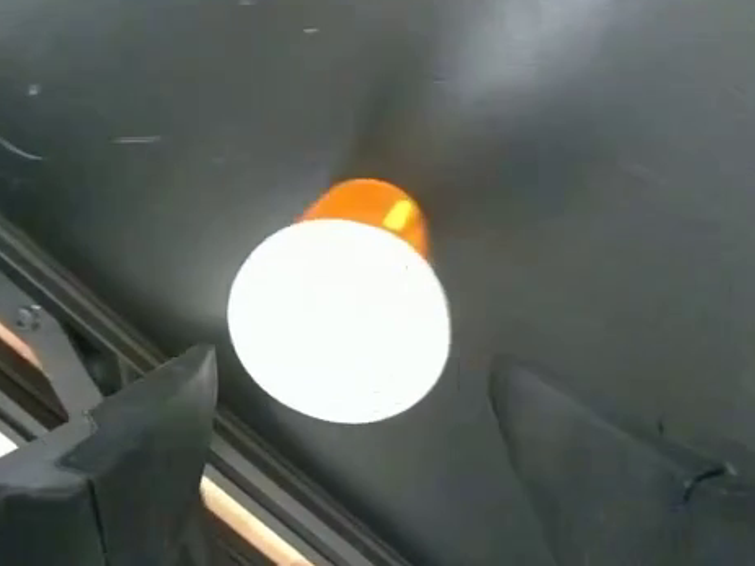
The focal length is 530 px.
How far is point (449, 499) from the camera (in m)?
0.22
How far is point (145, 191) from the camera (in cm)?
18.6
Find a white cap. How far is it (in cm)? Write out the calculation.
Position in the image: (341, 318)
Endpoints: (230, 336), (438, 280)
Size in the image = √((438 - 230)² + (336 - 280)²) = 215 px
Actual size ≈ 4.8 cm
Distance = focal length · actual size / size in the image = 530 · 4.8 / 215 = 11.8 cm
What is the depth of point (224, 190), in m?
0.18
